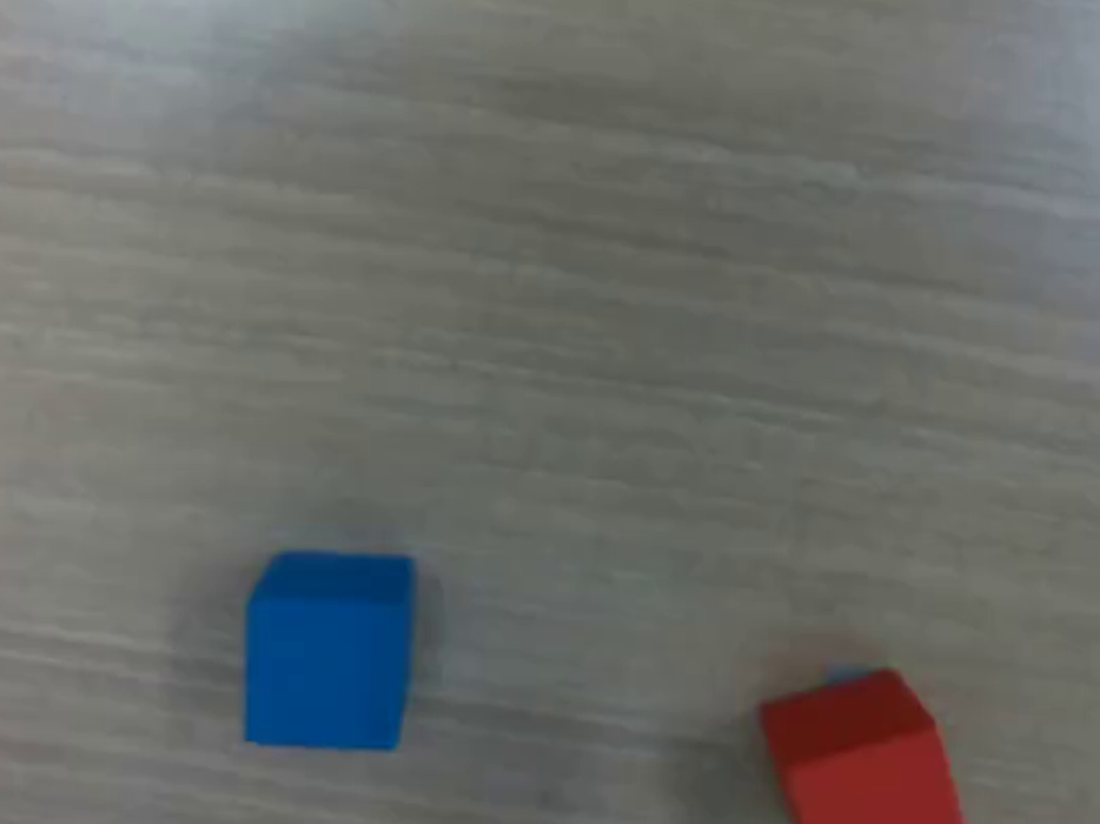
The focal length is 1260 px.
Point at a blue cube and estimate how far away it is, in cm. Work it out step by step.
Pixel: (330, 618)
Edge pixels: (324, 746), (333, 553)
Span in the image = sqrt((333 - 324)**2 + (746 - 553)**2) = 193 px
Actual span ~ 3.4 cm
Distance = focal length * actual span / span in the image = 1260 * 3.4 / 193 = 22.2 cm
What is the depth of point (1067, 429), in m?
0.220
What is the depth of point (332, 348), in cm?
22.0
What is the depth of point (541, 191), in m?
0.213
